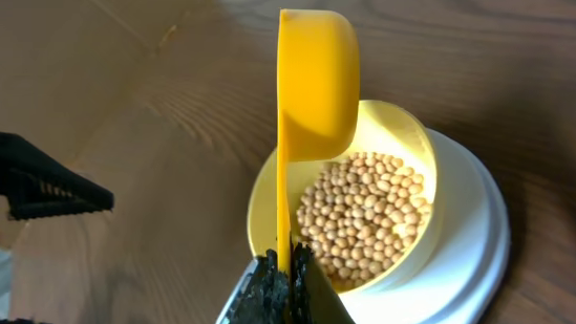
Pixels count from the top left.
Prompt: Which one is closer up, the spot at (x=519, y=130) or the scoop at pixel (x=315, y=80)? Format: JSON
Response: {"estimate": "scoop at pixel (x=315, y=80)"}

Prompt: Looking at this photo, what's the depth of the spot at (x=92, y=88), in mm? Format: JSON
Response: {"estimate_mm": 793}

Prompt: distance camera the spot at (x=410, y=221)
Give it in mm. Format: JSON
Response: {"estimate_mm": 194}

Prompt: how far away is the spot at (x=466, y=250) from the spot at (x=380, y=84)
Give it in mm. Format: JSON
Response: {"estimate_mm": 193}

